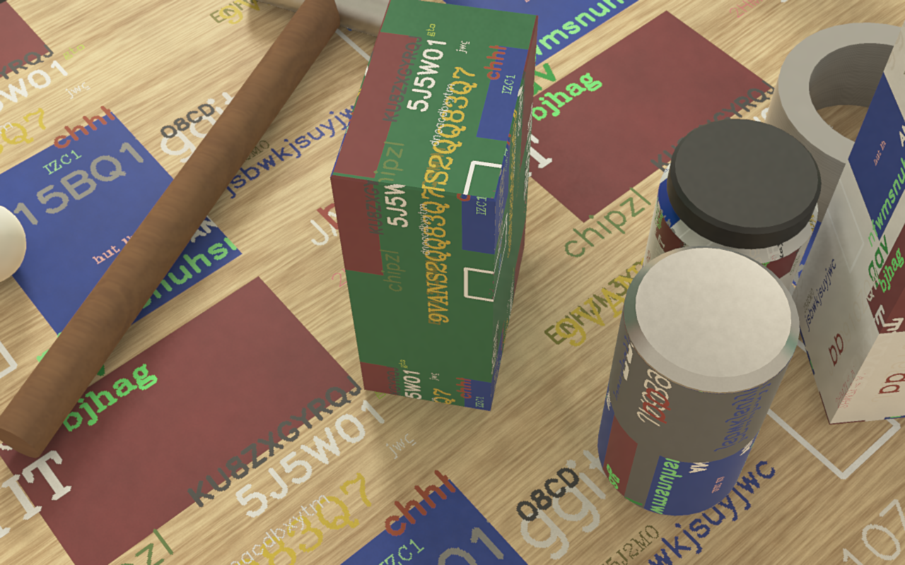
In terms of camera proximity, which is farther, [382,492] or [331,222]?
[331,222]

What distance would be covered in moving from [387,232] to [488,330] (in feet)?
0.236

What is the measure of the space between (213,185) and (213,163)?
1.2cm

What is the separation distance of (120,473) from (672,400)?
10.26 inches

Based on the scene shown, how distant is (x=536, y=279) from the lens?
1.946 feet

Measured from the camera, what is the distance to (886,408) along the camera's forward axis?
534 millimetres

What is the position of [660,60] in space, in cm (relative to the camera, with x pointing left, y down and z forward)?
(-12.2, -13.0, 67.9)

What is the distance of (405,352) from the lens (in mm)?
520

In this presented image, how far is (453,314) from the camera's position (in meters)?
0.486

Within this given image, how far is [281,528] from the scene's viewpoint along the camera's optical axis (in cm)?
51.9

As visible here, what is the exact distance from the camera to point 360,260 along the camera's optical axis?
46.6 centimetres

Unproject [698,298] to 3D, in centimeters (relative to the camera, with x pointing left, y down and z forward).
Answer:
(-9.3, 0.6, 43.9)

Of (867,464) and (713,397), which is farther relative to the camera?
(867,464)

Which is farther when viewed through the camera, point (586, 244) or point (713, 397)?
point (586, 244)

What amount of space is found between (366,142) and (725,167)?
16.9 cm

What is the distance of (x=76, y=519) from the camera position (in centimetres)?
52.3

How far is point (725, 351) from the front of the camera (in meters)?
0.426
